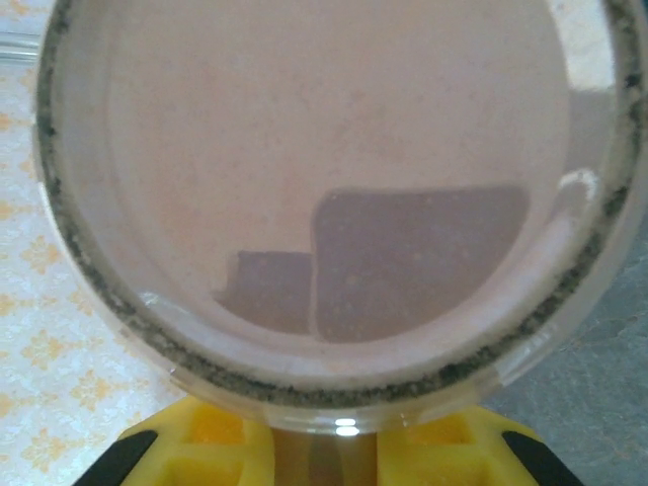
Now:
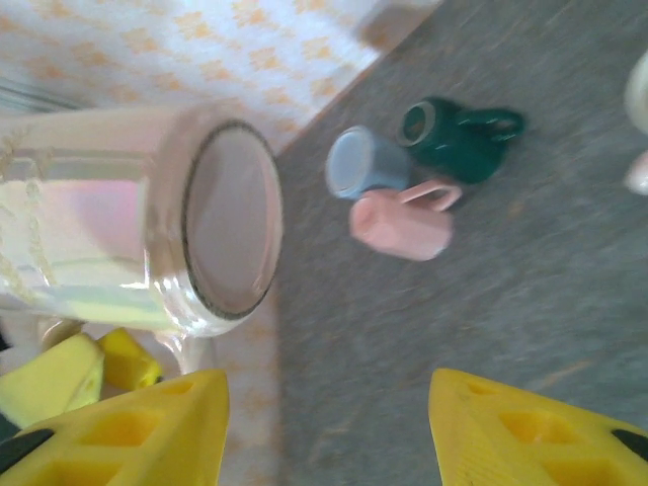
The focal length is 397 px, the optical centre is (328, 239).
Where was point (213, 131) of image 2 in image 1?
moved
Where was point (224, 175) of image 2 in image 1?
moved
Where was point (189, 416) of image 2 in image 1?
on the gripper
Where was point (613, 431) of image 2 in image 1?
on the gripper
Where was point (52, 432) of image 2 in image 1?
on the gripper
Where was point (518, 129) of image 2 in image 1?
out of view
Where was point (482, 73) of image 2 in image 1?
out of view
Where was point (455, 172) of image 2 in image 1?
out of view
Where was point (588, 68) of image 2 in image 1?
out of view
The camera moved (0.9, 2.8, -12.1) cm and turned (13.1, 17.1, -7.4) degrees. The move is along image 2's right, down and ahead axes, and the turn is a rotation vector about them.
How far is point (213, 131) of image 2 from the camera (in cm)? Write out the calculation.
In image 1: it moved, so can't triangulate
Estimated depth: about 12.0 cm
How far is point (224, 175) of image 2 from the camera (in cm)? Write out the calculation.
In image 1: it moved, so can't triangulate
Estimated depth: about 12.6 cm
